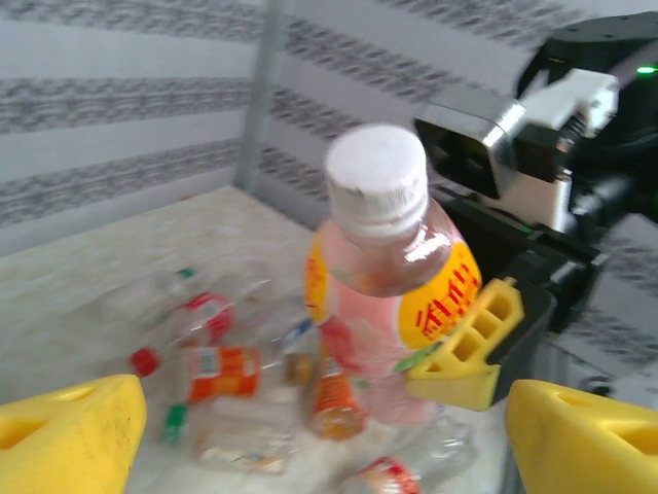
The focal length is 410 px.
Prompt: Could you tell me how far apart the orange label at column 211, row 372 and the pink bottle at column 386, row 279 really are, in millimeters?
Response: 358

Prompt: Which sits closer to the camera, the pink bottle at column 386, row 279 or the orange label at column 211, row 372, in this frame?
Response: pink bottle

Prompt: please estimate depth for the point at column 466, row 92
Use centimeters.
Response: 17.0

